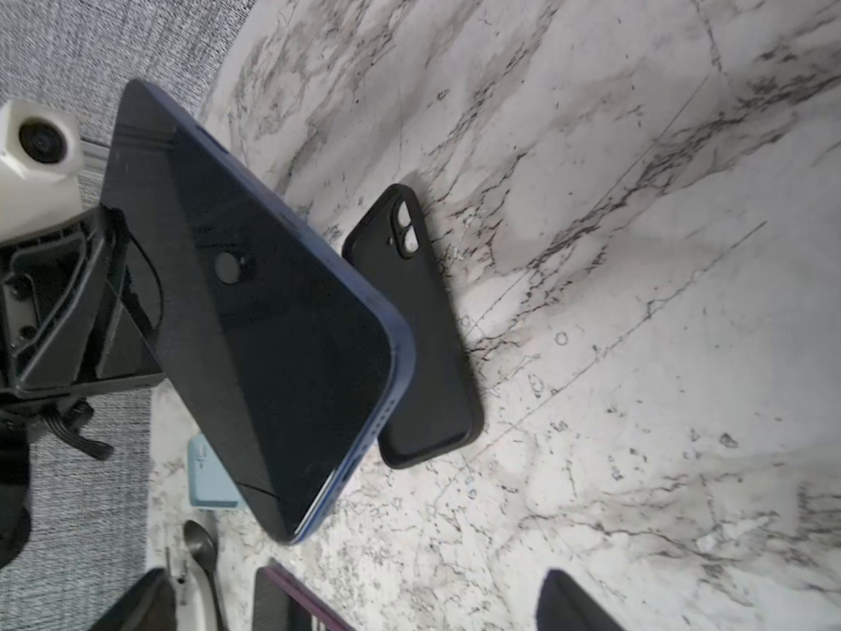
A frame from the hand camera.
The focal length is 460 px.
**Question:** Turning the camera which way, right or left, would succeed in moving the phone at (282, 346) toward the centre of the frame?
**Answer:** left

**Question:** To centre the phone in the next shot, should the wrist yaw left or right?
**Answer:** left

